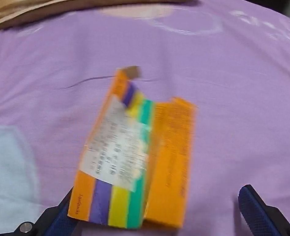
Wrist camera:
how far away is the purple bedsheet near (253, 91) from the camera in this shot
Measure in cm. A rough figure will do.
19 cm.
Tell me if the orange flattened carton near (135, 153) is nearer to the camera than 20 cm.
Yes.
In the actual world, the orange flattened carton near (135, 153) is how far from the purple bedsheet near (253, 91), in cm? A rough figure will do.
16 cm.
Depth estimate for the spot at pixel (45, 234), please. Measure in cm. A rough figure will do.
6 cm.
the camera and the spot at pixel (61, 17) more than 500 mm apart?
No.
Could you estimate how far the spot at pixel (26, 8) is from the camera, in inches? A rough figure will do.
11 in.
